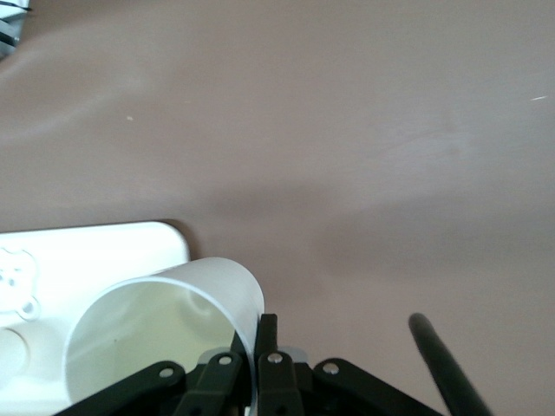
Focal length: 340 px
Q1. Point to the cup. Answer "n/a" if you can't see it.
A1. (169, 334)

